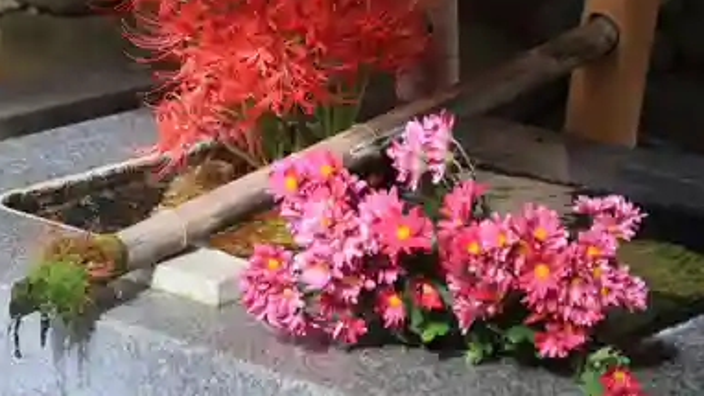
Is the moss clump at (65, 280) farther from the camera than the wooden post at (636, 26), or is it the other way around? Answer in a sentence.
Of the moss clump at (65, 280) and the wooden post at (636, 26), the more remote from the camera is the wooden post.
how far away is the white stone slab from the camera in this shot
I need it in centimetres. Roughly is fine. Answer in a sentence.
Looking through the camera, the white stone slab is about 341 centimetres away.
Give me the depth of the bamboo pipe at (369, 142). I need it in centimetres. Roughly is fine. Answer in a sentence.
Along the camera's viewing axis, the bamboo pipe at (369, 142) is 375 centimetres out.
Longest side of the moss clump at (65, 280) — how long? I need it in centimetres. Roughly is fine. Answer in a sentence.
Along its longest axis, the moss clump at (65, 280) measures 21 centimetres.
